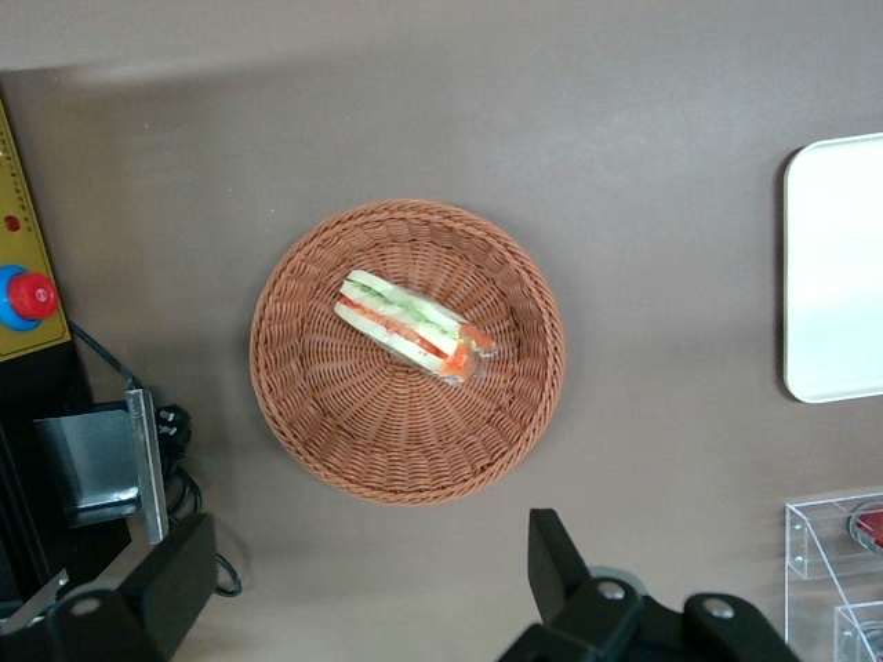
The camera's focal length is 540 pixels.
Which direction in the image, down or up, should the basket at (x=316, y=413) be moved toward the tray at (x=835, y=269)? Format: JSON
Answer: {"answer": "up"}
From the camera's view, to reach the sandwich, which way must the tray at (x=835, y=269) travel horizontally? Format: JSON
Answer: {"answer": "left"}
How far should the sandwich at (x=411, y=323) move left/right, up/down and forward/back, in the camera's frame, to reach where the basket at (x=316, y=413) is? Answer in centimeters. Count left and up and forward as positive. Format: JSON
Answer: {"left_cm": 10, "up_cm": -9, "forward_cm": 11}
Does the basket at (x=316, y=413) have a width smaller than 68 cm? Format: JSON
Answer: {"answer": true}
